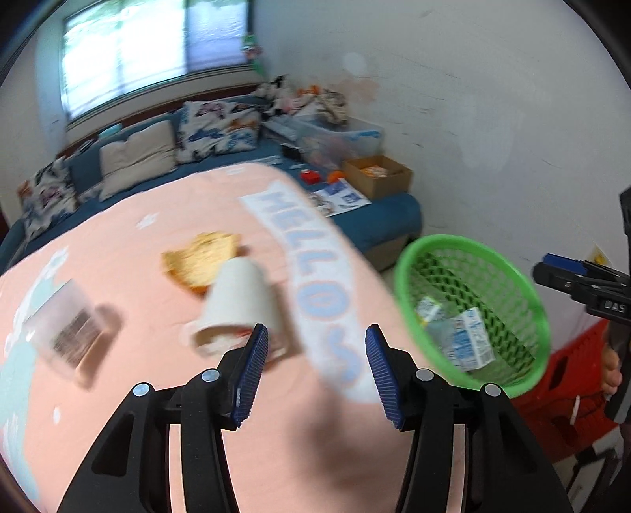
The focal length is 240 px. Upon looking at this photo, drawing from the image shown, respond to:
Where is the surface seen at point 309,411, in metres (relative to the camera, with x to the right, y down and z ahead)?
(-0.004, 0.118, 0.175)

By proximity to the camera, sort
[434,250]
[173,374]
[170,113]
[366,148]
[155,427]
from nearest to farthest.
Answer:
[155,427] < [173,374] < [434,250] < [366,148] < [170,113]

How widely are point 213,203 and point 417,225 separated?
903 mm

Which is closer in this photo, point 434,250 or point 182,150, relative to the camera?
point 434,250

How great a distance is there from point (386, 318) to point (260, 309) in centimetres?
13.5

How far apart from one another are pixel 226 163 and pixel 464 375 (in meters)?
1.485

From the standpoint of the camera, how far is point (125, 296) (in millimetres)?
243

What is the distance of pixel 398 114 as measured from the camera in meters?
0.907

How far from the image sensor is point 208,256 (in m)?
0.272

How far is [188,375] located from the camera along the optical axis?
188mm

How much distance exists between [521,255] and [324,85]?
1.422 meters

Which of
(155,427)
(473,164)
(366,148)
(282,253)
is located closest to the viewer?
(155,427)

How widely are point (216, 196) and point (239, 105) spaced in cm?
151.8

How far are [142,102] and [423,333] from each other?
265.5 cm

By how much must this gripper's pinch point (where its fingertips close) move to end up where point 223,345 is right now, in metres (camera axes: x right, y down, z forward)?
(-0.068, 0.023, 0.036)

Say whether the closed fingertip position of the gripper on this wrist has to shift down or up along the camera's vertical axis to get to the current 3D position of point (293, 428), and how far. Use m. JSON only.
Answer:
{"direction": "down", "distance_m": 0.094}

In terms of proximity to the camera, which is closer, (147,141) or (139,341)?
(139,341)

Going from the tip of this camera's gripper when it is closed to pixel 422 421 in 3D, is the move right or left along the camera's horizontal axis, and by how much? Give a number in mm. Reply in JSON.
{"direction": "right", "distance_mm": 31}

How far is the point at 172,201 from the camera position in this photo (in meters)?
0.401

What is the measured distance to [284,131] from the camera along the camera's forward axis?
4.545 ft

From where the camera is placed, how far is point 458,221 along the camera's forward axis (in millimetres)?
882

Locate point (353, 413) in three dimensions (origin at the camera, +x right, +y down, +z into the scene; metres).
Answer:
(0.033, 0.121, 0.175)

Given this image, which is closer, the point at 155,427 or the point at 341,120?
the point at 155,427

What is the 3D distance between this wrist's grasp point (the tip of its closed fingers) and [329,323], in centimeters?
11.0

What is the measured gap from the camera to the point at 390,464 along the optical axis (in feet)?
0.460

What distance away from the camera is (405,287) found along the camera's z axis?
264 millimetres

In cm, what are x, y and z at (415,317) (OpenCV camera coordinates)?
(10.6, 5.2, 23.5)
